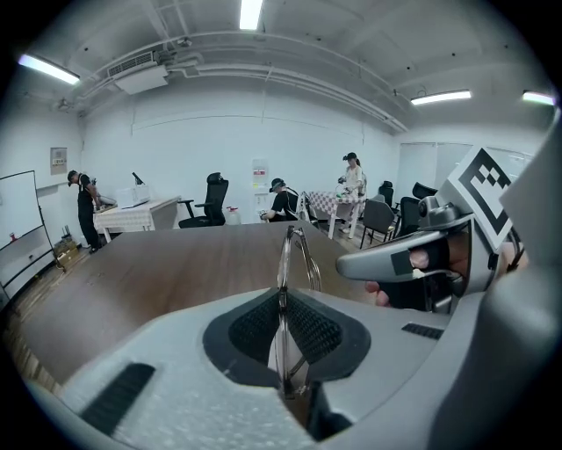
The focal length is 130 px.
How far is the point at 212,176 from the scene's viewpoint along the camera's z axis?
1738 mm

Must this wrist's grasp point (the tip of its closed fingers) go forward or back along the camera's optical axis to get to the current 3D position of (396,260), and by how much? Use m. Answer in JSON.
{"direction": "back", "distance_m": 0.020}

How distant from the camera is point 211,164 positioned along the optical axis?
2.041m

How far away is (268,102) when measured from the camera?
1954 millimetres

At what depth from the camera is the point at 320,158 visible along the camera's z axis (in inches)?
99.87

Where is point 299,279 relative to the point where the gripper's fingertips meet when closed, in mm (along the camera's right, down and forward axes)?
(47, 112, 251)

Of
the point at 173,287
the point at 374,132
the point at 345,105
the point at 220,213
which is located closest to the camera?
the point at 173,287

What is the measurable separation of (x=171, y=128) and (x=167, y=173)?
81.2 centimetres

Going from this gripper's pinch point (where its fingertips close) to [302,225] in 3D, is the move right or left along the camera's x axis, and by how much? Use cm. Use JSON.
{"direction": "right", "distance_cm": 11.9}

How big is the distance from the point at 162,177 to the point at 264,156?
1.896 metres

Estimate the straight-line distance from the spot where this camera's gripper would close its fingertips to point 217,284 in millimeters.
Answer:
308

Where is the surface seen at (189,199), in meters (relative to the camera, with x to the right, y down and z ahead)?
(-1.636, -0.418, 2.094)

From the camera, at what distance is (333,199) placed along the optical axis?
1947 mm

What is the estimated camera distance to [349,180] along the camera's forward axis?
2.341m

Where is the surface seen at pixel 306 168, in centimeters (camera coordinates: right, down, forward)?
(50.8, -107.9, 251.5)

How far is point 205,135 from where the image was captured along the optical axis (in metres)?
1.869

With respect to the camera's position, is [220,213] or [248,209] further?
[248,209]

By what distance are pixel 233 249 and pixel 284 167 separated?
7.310 ft

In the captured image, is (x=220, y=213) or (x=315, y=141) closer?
(x=220, y=213)

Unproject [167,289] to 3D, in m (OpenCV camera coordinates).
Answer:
(-0.312, 0.186, 0.277)

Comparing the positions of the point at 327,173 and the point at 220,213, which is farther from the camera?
the point at 327,173

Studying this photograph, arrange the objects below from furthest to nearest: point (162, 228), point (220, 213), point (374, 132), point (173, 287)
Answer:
1. point (374, 132)
2. point (162, 228)
3. point (220, 213)
4. point (173, 287)

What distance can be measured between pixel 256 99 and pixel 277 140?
2.867ft

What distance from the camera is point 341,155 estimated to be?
103.72 inches

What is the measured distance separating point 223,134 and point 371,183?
365.1 cm

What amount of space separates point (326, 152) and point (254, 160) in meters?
1.515

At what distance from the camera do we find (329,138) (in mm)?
2459
